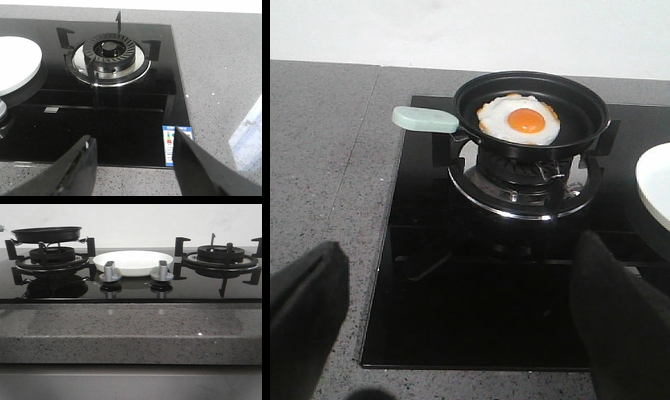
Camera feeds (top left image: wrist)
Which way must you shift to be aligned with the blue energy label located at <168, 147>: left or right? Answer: right
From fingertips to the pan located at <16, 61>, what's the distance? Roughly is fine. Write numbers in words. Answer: forty centimetres
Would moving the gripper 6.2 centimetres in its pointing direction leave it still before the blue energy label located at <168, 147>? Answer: yes
